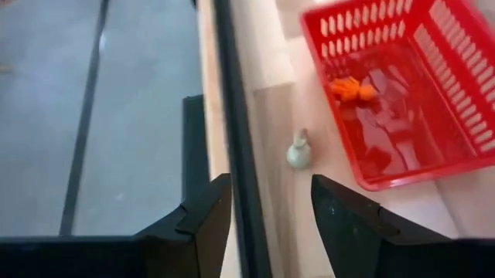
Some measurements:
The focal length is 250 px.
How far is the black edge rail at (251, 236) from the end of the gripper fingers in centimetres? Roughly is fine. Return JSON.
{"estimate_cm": 10}
